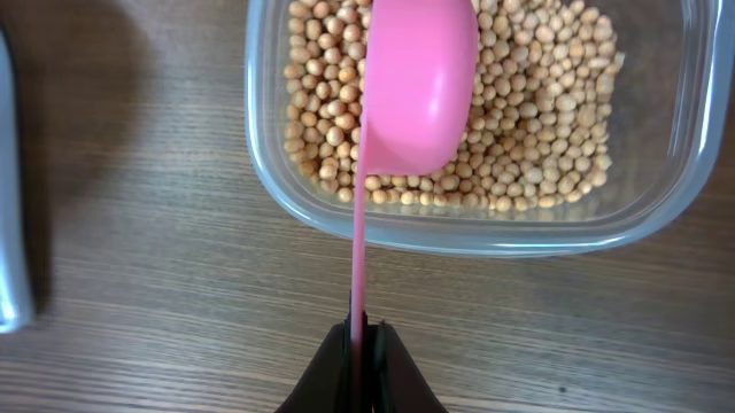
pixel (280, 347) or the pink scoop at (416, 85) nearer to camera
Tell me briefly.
Going with the pink scoop at (416, 85).
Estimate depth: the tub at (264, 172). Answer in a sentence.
The camera is 13.3 centimeters from the tub at (264, 172).
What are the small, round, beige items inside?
The small, round, beige items are inside a clear container.
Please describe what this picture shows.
The picture shows a pink utensil over a clear container of small, round, beige items on a wooden surface, with part of a pale object at the left edge and dark gripper parts at the bottom.
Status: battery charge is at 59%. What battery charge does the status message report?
The status message reports a battery charge of 59%.
